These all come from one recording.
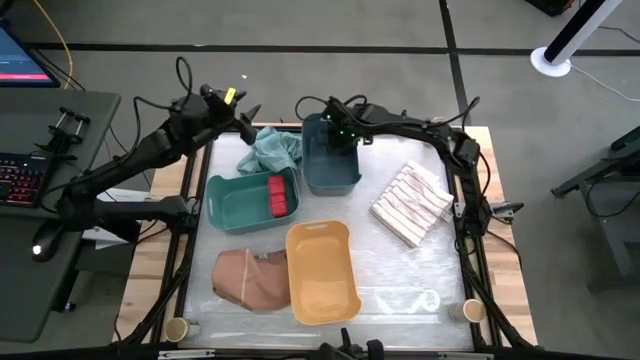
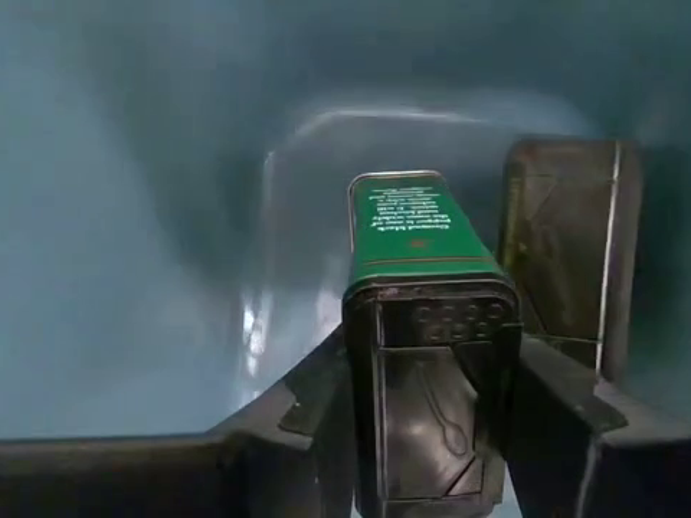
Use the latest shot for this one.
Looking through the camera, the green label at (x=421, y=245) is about 0.09 m away.
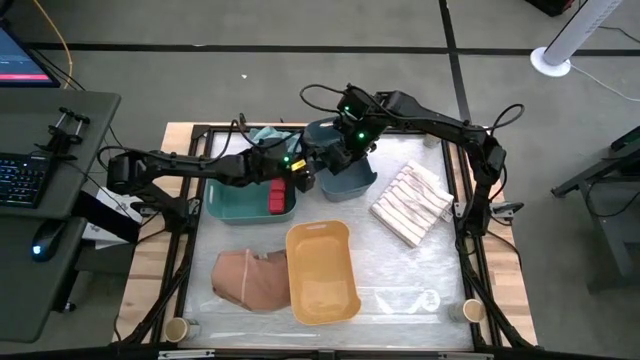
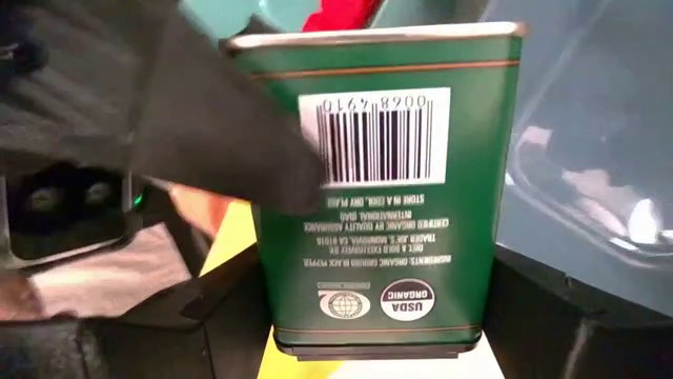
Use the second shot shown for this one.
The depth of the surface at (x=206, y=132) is 0.17 m.
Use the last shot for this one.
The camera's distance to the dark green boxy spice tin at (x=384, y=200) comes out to 0.07 m.
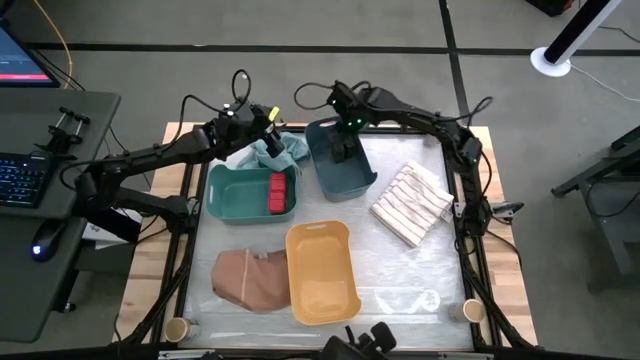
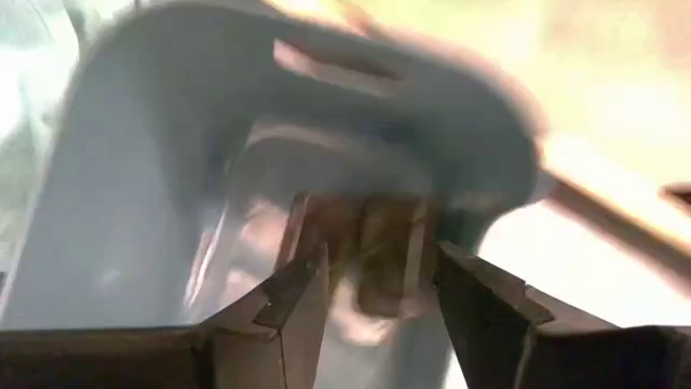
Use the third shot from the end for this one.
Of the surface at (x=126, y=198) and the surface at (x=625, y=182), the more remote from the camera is the surface at (x=625, y=182).
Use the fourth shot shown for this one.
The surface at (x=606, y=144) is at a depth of 0.24 m.
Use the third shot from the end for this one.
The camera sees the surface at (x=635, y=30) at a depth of 0.22 m.
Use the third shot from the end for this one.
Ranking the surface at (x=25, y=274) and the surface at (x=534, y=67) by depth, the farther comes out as the surface at (x=534, y=67).
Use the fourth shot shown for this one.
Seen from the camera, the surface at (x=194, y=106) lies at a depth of 0.06 m.
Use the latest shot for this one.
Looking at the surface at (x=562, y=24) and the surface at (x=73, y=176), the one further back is the surface at (x=562, y=24).
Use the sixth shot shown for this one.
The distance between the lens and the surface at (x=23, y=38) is 0.21 m.
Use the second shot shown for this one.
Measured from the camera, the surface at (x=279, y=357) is 0.21 m away.
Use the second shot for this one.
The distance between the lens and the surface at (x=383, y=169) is 0.20 m.
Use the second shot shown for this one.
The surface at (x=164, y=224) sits 0.16 m from the camera.
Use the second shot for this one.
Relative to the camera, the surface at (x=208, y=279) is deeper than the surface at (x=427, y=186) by 0.06 m.
